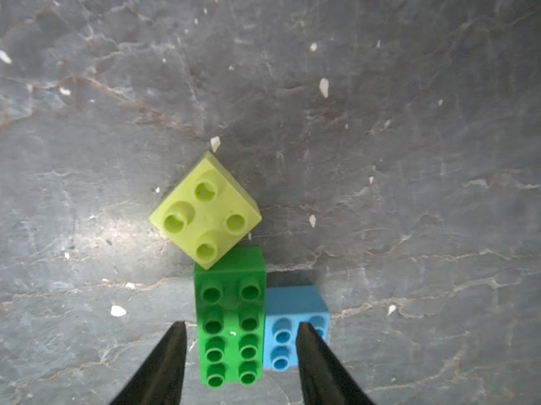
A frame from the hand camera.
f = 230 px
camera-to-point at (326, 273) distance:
0.130 m
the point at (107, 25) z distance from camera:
0.075 m
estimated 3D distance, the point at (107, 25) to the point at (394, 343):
0.219 m
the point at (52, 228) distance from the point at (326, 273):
0.137 m
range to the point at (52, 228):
0.092 m
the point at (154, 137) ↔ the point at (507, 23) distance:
0.152 m
